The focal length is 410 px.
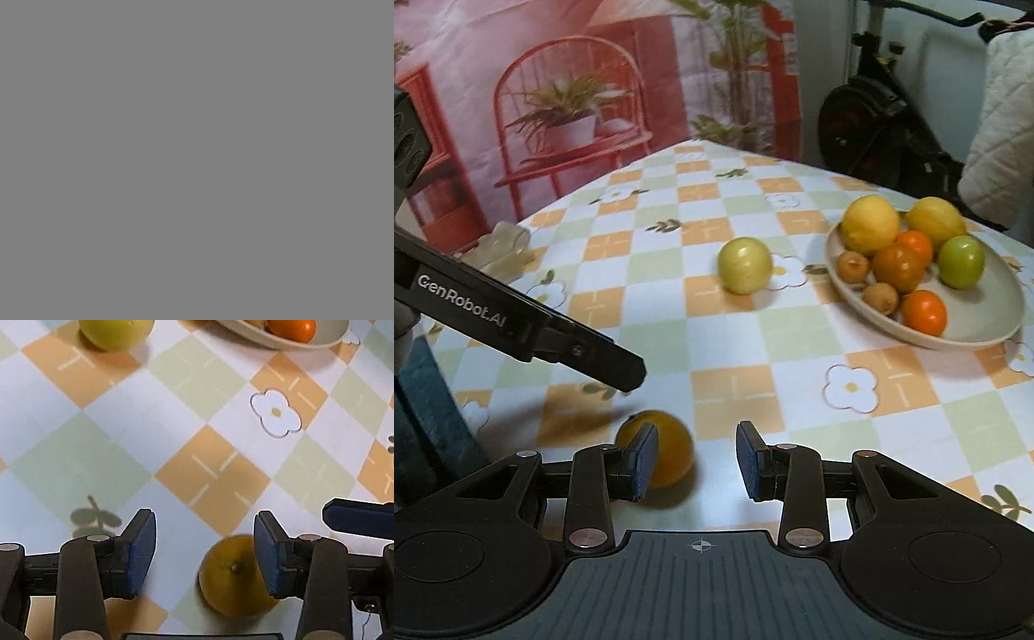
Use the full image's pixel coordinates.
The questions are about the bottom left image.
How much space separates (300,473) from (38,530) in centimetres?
17.4

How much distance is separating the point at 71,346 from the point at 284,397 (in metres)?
0.159

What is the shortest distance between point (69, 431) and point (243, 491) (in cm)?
11.0

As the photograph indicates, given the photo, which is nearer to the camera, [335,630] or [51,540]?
[335,630]

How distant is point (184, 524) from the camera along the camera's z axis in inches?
8.94

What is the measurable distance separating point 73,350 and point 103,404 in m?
0.043

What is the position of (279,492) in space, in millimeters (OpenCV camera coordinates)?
(53, 9, 264)

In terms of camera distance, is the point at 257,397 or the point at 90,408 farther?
the point at 257,397

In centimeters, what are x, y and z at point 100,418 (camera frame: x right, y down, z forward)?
(-5.5, -3.4, 23.1)

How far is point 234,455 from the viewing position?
261 mm

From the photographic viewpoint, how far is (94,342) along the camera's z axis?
0.765 feet

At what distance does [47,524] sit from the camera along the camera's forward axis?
0.639ft

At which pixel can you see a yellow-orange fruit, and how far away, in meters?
(234, 577), 0.191 meters

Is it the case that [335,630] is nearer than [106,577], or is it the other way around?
[335,630]

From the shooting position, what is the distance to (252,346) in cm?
31.2

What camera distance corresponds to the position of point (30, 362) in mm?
224

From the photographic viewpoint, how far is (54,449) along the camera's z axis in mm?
211

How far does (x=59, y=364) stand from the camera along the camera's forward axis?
0.761 feet
